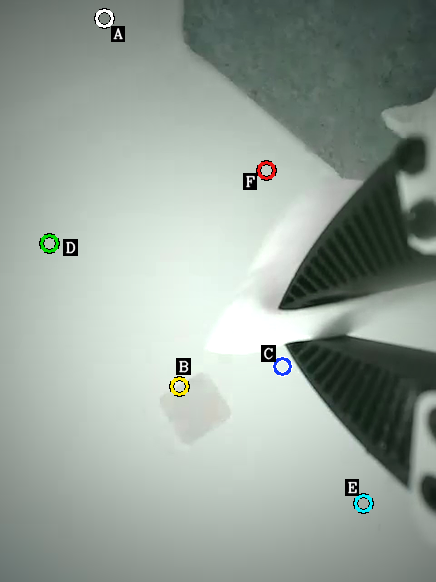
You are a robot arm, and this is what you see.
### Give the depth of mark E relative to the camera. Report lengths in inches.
19.1 inches.

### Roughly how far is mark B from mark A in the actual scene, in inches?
21.6 inches.

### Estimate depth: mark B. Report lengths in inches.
19.9 inches.

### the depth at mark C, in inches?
20.9 inches.

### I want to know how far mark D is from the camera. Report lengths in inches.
22.0 inches.

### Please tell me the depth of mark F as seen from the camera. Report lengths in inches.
25.2 inches.

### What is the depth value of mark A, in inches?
24.2 inches.

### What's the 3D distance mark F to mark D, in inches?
13.4 inches.

